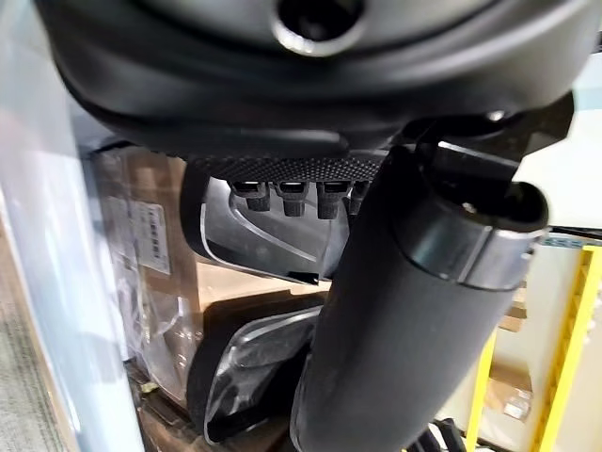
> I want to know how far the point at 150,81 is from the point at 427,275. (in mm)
Straight line: 67 mm.
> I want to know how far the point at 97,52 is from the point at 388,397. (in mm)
Straight line: 99 mm.
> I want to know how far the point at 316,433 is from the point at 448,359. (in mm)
Straight line: 51 mm.
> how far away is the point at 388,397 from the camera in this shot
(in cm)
That's 8.0 cm.
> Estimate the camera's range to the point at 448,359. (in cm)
Approximately 7.1 cm.
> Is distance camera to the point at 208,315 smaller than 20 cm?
No
